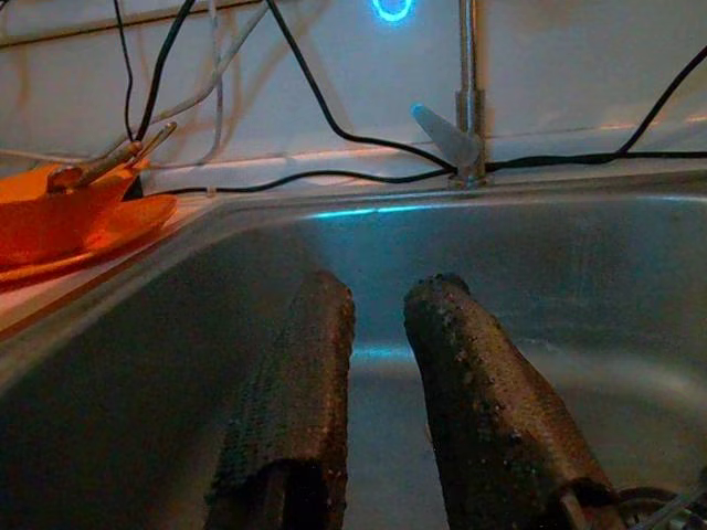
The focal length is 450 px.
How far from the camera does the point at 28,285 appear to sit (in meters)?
0.330

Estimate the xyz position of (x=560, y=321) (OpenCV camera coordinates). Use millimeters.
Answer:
(196, 60, 415)

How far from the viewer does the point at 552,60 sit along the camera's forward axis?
0.431 m

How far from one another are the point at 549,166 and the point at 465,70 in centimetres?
13.7

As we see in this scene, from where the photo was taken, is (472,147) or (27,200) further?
(472,147)

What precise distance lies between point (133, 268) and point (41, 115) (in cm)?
38.1

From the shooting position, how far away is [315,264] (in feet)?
1.437

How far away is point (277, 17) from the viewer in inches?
14.95

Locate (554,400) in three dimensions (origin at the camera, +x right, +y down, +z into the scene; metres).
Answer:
(0.029, 0.021, 0.064)

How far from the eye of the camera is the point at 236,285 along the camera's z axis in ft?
1.321

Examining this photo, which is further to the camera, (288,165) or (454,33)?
(288,165)

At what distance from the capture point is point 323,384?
63mm

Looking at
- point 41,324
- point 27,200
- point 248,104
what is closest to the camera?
point 41,324

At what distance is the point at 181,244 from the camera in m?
0.381

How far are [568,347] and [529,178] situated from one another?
16.9cm

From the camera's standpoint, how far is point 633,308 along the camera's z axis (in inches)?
15.24

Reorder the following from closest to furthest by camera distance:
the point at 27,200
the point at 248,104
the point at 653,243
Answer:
the point at 27,200, the point at 653,243, the point at 248,104

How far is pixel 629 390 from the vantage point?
388 millimetres

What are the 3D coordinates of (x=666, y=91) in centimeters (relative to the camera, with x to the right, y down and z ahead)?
(28.4, -15.3, 39.5)

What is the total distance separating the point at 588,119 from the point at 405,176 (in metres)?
0.193

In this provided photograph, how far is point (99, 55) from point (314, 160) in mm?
281

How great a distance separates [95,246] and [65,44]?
308mm

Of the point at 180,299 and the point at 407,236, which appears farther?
the point at 407,236
